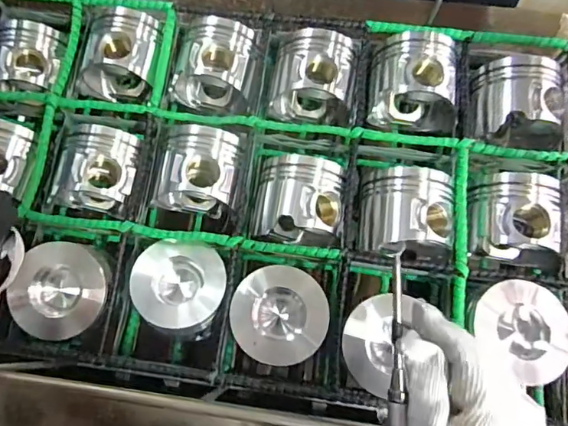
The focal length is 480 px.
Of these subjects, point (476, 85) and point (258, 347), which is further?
point (476, 85)

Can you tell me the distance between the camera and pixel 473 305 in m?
0.544

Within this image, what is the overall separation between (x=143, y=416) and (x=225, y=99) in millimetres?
431

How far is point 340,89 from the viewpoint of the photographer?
0.616 meters

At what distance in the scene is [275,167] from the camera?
57.8 centimetres

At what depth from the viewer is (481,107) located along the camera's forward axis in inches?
24.89

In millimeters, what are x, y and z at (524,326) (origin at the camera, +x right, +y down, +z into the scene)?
(272, 129, 558)

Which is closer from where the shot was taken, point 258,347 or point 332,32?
point 258,347

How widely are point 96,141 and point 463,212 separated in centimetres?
45.3

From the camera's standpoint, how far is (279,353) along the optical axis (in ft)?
1.742

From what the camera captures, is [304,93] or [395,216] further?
[304,93]

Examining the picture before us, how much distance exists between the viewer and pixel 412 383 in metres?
0.325

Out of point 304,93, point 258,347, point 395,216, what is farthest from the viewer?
point 304,93

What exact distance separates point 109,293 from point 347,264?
0.901ft

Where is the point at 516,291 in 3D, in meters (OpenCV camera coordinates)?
(0.254, 0.086, 0.538)

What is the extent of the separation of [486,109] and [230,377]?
477 mm

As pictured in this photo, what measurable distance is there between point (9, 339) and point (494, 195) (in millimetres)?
611

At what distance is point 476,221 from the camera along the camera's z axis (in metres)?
0.588

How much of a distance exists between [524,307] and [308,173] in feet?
0.929

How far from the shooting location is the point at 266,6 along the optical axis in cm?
71.1

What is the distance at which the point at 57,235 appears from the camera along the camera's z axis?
0.644 m

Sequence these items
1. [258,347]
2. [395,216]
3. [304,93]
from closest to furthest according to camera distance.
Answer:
[258,347] < [395,216] < [304,93]

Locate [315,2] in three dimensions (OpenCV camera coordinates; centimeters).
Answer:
(4.5, -31.3, 71.7)
